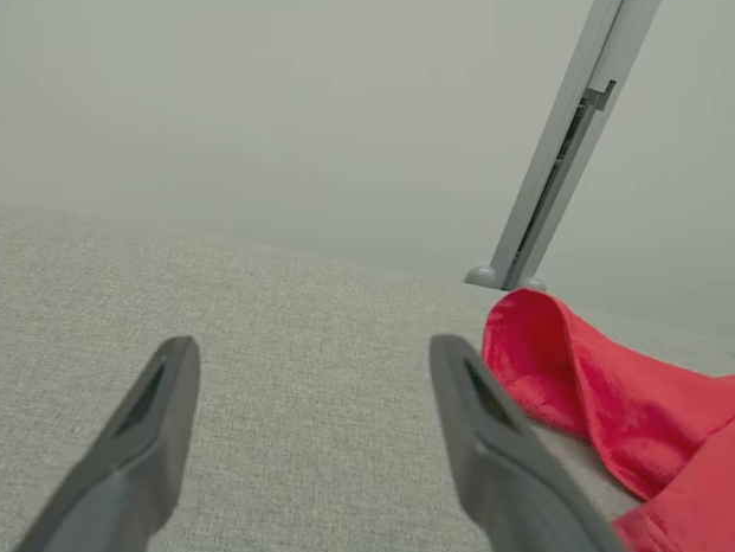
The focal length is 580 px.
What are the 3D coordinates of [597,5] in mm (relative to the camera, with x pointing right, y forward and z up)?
(248, 643, 294)

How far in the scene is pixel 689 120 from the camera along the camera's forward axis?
707mm

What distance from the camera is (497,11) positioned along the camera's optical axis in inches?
25.27

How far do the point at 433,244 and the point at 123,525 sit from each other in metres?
0.729

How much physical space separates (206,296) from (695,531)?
0.868 ft

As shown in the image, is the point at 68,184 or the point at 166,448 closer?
the point at 166,448

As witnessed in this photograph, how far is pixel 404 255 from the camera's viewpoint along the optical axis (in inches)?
31.08

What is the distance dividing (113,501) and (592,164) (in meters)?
0.752

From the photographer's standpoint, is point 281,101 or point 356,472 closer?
point 356,472

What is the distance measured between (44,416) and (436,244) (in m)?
0.600

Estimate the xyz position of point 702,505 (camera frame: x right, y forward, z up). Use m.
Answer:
(0.129, 0.233, -0.089)

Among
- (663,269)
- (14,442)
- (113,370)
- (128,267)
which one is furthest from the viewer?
(663,269)

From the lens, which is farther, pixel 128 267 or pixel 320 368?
pixel 128 267

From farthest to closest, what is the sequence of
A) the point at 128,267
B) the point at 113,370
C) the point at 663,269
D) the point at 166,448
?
the point at 663,269 → the point at 128,267 → the point at 113,370 → the point at 166,448

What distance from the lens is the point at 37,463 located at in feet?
0.706

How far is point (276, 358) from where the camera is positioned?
304mm

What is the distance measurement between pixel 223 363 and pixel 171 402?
0.705 feet

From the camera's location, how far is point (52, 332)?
0.940ft

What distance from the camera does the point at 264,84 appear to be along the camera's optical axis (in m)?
0.676

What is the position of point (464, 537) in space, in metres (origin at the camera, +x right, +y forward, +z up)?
(0.038, 0.231, -0.102)

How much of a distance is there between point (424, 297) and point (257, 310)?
12.5cm

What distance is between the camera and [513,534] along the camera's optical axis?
7.1 cm

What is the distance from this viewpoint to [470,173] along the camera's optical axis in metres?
0.734
